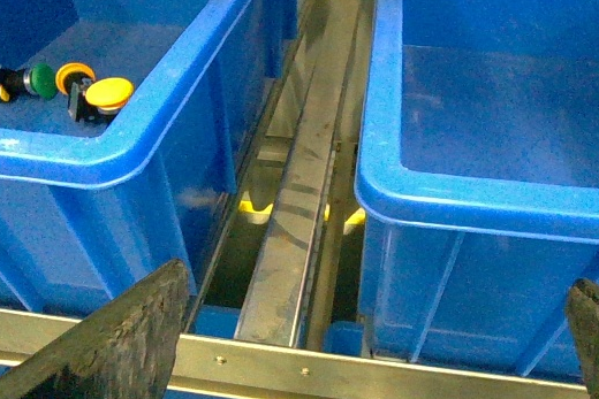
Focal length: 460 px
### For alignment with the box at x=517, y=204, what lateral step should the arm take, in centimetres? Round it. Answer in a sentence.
The arm's lateral step to align the jaws with the box at x=517, y=204 is 6 centimetres right.

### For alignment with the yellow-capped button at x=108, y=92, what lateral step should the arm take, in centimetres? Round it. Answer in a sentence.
The arm's lateral step to align the jaws with the yellow-capped button at x=108, y=92 is 23 centimetres left.

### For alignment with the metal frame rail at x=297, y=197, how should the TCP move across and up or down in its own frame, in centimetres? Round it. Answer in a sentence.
The in-plane displacement from the gripper axis to the metal frame rail at x=297, y=197 amounts to 4 centimetres left and 13 centimetres down.

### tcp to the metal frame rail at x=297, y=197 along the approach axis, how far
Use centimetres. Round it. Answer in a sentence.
For the fingertips to be even with the metal frame rail at x=297, y=197, the arm must advance 24 centimetres.

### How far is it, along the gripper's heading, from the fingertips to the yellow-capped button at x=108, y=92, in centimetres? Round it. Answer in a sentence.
The gripper's remaining advance to be level with the yellow-capped button at x=108, y=92 is 36 centimetres.

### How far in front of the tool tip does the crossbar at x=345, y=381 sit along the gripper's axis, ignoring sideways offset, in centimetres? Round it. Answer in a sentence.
The forward distance from the fingertips along the approach axis to the crossbar at x=345, y=381 is 10 centimetres.

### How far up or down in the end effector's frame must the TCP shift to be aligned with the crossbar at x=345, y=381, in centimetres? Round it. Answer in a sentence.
In the end effector's frame, the vertical correction needed to align with the crossbar at x=345, y=381 is 18 centimetres down.

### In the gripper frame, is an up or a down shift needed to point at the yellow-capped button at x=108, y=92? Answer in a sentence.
To aim directly at the yellow-capped button at x=108, y=92, the end effector must shift, in its own frame, down.

